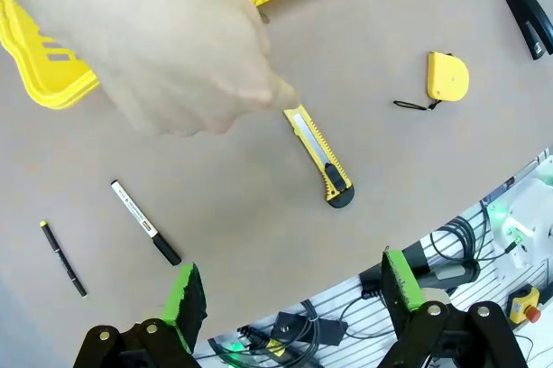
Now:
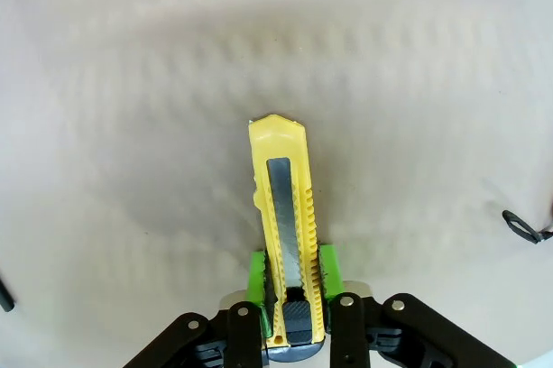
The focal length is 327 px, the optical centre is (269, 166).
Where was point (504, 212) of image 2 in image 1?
[394, 101]
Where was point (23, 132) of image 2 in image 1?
[191, 146]
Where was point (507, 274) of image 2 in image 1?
[423, 131]
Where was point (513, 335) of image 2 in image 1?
[459, 168]
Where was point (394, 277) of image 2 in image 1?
[365, 148]
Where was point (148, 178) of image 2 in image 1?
[257, 141]
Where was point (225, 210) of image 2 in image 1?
[290, 142]
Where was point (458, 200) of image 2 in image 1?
[374, 106]
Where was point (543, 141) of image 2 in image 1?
[401, 68]
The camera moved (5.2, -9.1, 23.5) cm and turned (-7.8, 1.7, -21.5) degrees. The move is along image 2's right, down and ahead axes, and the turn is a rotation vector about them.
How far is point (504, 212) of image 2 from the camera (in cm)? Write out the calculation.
In image 1: (394, 101)
Lens distortion: too large to triangulate
Estimated depth ~ 13.1 cm
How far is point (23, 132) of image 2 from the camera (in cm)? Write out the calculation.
In image 1: (191, 146)
Lens distortion: too large to triangulate
Estimated depth ~ 13.9 cm
